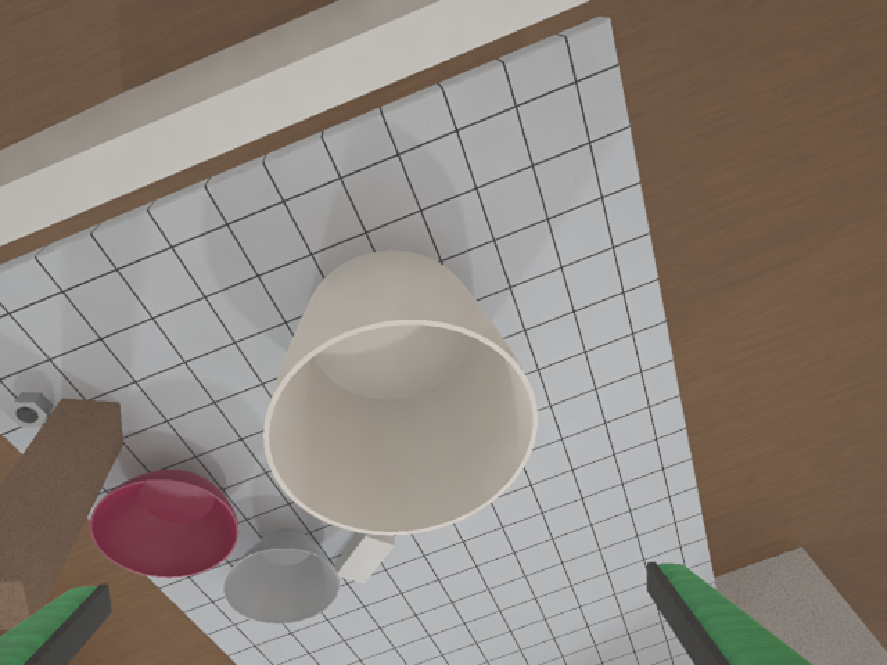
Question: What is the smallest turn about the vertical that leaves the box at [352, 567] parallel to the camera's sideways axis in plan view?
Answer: Approximately 57 deg.

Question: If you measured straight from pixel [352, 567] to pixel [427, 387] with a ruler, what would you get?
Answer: Approximately 11.3 inches.

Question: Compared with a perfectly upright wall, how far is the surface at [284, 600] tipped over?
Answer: Approximately 31 deg.

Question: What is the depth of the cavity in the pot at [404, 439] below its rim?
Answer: Approximately 6.9 inches.

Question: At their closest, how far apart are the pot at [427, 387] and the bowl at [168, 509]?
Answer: Approximately 6.2 inches.

